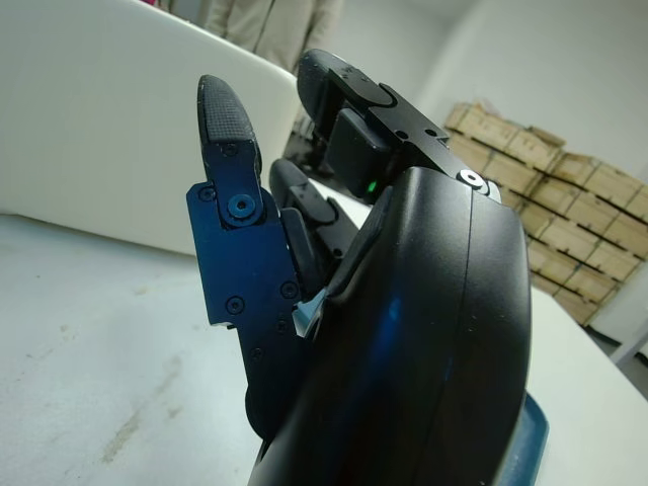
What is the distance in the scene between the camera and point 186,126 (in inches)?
9.07

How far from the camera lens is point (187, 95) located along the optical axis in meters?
0.220

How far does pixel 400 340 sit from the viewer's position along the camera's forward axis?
0.053 m

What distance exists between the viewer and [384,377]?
5.2cm

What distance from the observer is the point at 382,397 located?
52 millimetres

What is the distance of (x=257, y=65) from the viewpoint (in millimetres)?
221
